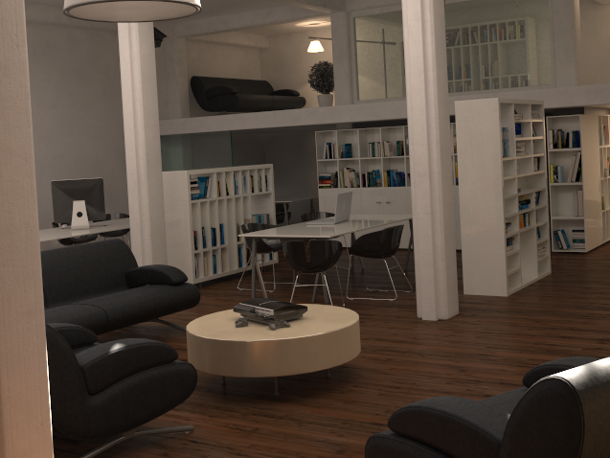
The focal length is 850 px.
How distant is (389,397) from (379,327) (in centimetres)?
279

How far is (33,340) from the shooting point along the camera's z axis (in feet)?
16.9

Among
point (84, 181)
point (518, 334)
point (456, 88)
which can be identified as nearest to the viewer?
point (518, 334)

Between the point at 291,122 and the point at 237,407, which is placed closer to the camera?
the point at 237,407

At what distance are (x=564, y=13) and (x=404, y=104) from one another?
3370mm

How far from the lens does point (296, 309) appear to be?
7.93 m

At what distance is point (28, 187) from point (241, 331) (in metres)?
3.02

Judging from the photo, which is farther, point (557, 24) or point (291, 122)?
point (291, 122)

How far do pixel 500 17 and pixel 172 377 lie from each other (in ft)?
39.1

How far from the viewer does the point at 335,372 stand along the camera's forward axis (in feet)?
27.1

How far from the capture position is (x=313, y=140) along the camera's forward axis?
2317 centimetres

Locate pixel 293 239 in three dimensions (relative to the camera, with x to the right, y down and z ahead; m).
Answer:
(-0.16, 0.14, 12.11)

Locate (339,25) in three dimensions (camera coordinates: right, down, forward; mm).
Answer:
(735, -4334, 17858)

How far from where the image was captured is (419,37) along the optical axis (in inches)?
394

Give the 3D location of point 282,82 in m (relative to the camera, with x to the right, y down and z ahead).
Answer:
(-0.64, -4.08, 23.52)

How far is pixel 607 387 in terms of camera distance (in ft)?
12.3

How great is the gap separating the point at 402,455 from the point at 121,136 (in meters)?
15.9

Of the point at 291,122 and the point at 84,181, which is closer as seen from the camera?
the point at 84,181

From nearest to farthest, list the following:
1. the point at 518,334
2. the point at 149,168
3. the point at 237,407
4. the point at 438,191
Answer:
the point at 237,407 → the point at 518,334 → the point at 438,191 → the point at 149,168

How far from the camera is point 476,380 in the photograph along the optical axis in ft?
25.3

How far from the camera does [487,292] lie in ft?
38.6

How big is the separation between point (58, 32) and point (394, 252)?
9745 millimetres

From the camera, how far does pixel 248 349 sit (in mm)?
7277
